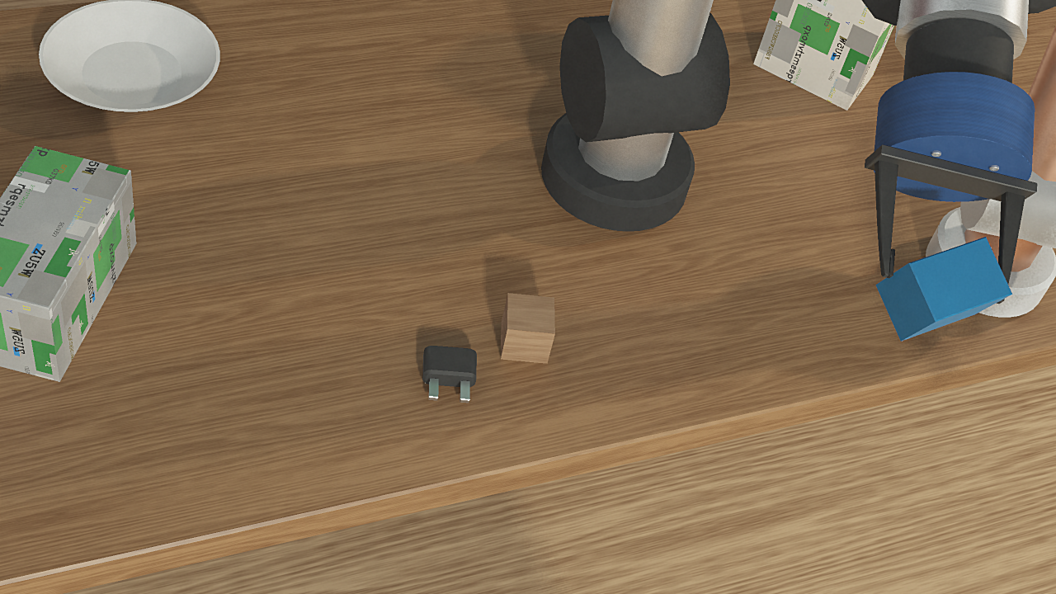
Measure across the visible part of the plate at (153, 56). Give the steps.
True span ≈ 14.1 cm
Edge pixels: (39, 56), (219, 56)
Span in pixels = 219 − 39 = 180 px
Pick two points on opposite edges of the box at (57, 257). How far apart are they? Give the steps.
True span ≈ 15.3 cm
Edge pixels: (29, 373), (83, 158)
Span in pixels = √((83 − 29)² + (373 − 158)²) = 222 px
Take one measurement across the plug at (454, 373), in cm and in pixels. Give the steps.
True span ≈ 3.8 cm
Edge pixels: (423, 372), (476, 375)
Span in pixels = √((476 − 423)² + (375 − 372)²) = 53 px
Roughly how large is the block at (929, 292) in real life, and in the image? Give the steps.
True span ≈ 6.2 cm
Edge pixels: (886, 308), (1000, 267)
Span in pixels = √((1000 − 886)² + (308 − 267)²) = 121 px
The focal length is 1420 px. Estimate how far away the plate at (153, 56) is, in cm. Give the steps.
Depth = focal length × true span / span in pixels = 1420 × 14.1 / 180 = 111.2 cm
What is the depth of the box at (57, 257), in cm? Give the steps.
Depth = focal length × true span / span in pixels = 1420 × 15.3 / 222 = 97.9 cm
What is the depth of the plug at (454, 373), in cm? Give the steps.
Depth = focal length × true span / span in pixels = 1420 × 3.8 / 53 = 101.8 cm
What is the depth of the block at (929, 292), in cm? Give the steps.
Depth = focal length × true span / span in pixels = 1420 × 6.2 / 121 = 72.8 cm
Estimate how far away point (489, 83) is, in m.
1.227
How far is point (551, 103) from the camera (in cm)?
122.2
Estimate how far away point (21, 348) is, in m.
0.935
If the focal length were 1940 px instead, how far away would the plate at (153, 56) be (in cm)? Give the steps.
Depth = focal length × true span / span in pixels = 1940 × 14.1 / 180 = 152.0 cm
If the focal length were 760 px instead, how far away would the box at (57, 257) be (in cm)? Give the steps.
Depth = focal length × true span / span in pixels = 760 × 15.3 / 222 = 52.4 cm
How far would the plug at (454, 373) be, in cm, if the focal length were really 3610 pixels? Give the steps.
Depth = focal length × true span / span in pixels = 3610 × 3.8 / 53 = 258.8 cm
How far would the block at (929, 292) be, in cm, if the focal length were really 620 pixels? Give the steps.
Depth = focal length × true span / span in pixels = 620 × 6.2 / 121 = 31.8 cm
